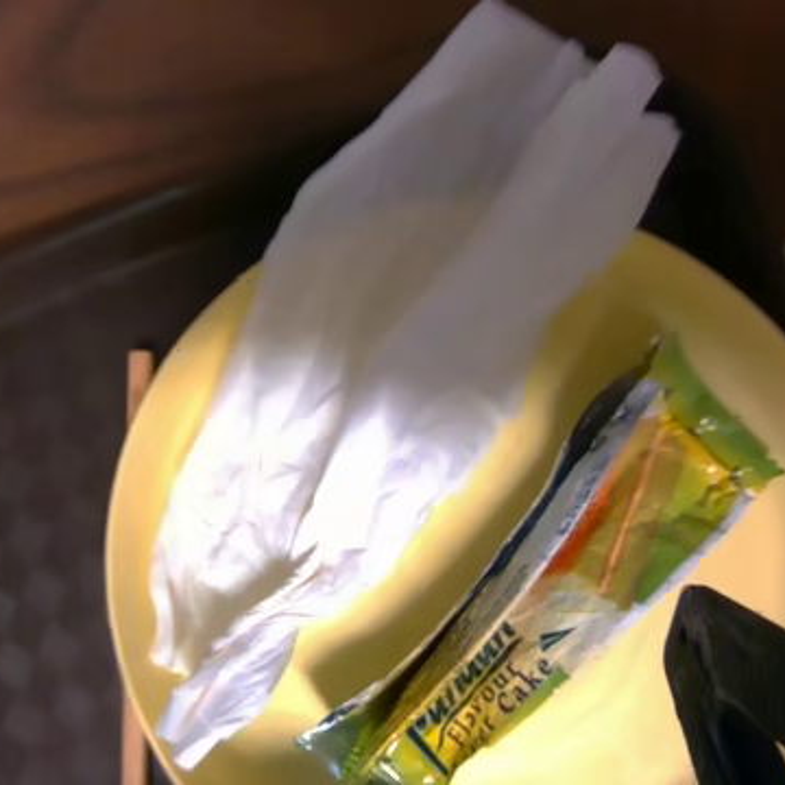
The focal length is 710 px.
Does the right half of the photo contain more or less of the yellow plate @ column 775, row 589 than the left half? -> More.
Looking at a transparency of this image from the side where it reads correctly, is the yellow plate @ column 775, row 589 to the right or left? -> Right.
